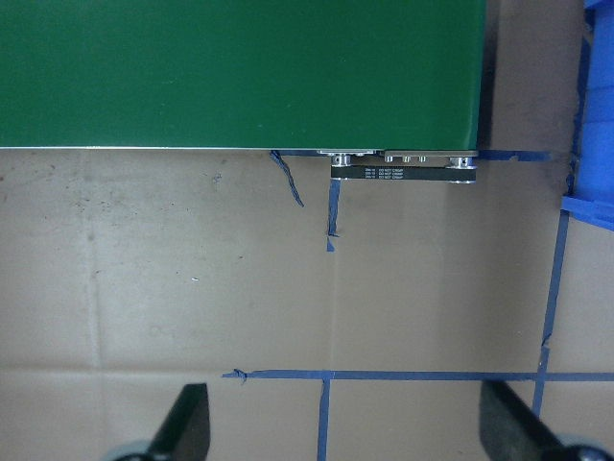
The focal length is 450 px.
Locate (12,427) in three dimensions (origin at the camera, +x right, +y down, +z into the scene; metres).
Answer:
(-0.328, 0.219, 0.490)

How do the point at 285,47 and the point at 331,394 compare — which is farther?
the point at 331,394

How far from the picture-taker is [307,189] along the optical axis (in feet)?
1.47

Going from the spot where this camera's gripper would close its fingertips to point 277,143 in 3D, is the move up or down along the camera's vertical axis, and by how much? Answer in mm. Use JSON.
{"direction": "up", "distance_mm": 130}

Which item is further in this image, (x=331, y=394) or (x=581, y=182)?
(x=331, y=394)

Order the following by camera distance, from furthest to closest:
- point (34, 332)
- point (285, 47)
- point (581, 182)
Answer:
1. point (34, 332)
2. point (581, 182)
3. point (285, 47)

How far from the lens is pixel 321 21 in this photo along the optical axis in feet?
1.16

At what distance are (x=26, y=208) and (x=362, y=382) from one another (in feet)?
1.29

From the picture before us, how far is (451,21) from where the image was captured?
356 mm

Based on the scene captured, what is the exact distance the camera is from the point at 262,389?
48.8 centimetres

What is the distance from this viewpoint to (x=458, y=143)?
37.3cm

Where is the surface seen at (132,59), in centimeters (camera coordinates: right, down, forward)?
(-14.0, -13.7, 35.5)

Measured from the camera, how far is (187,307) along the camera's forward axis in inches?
18.45

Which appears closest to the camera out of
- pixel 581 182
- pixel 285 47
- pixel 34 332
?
pixel 285 47

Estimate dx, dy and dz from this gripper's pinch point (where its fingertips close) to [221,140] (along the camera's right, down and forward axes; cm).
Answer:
(-8.4, -13.2, 20.7)

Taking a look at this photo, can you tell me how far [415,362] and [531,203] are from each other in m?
0.21

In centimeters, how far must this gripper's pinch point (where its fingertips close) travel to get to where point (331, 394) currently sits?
35.3

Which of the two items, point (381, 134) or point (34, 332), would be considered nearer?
point (381, 134)

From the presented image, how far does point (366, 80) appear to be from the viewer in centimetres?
36.3

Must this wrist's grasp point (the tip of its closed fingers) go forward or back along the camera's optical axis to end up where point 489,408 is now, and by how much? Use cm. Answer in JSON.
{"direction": "back", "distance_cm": 2.3}

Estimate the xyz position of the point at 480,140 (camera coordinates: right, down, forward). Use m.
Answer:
(0.170, -0.089, 0.442)

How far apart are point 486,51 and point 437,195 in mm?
144

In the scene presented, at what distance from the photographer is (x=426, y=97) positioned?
366mm

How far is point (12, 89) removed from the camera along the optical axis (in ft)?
1.17

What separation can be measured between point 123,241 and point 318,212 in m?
0.20

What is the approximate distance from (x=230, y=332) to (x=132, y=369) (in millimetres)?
114

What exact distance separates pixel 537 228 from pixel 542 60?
0.543 ft
